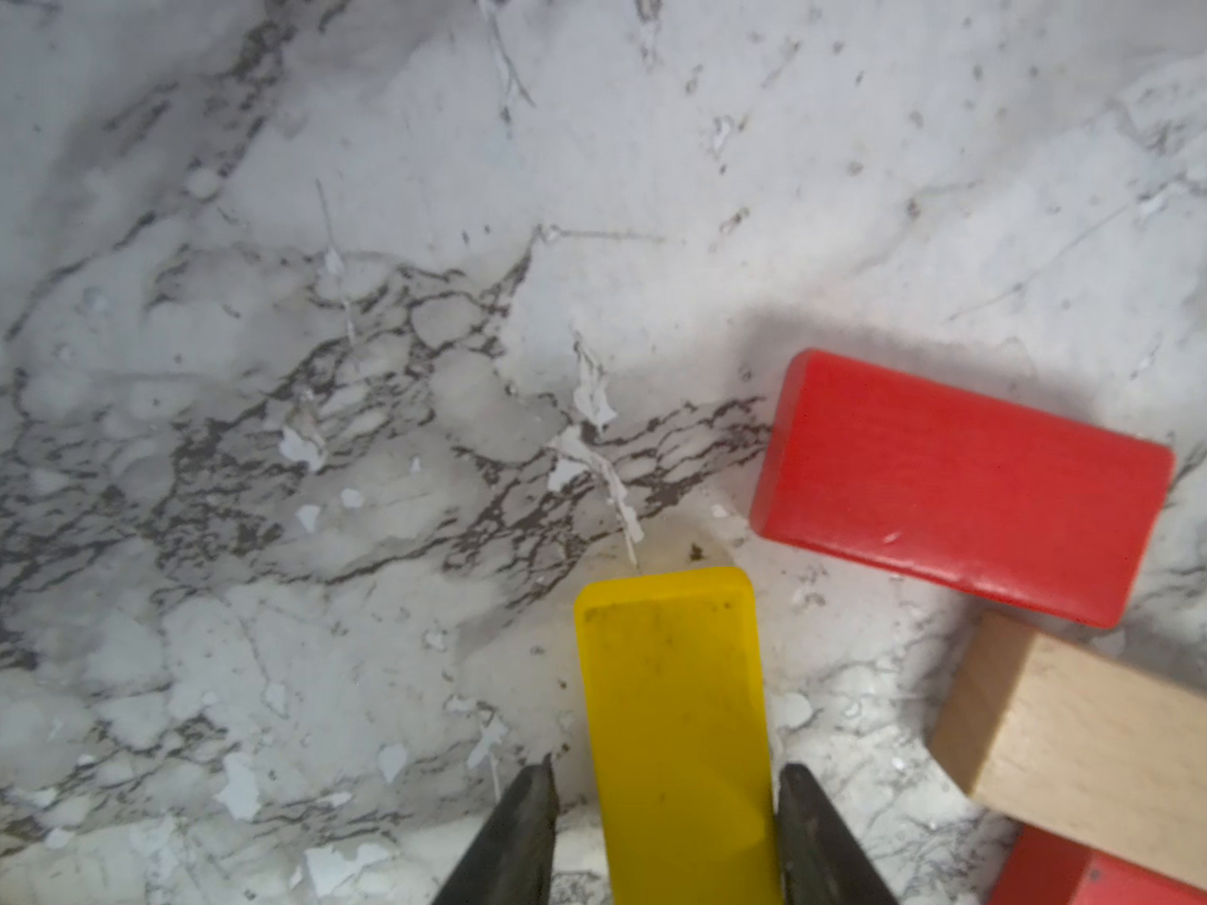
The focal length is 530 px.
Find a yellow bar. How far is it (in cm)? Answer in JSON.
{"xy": [671, 628], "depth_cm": 8.3}
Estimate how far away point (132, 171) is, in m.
0.10
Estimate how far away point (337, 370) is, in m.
0.10
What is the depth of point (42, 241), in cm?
9.8
